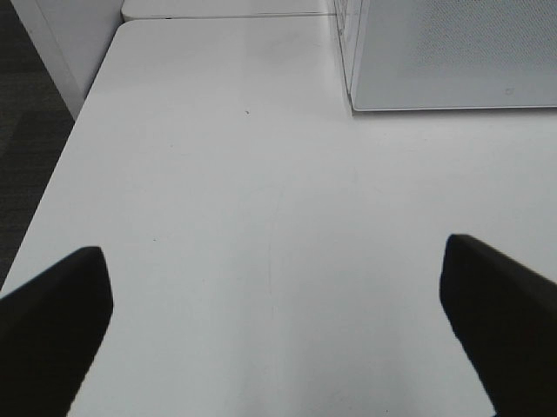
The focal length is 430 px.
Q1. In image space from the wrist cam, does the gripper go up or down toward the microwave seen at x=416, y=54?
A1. Up.

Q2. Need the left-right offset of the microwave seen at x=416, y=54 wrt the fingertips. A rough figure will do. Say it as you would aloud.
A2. Right: fifteen centimetres.

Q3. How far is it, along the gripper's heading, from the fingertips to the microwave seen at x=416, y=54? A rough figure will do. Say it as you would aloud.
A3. Thirty-seven centimetres.

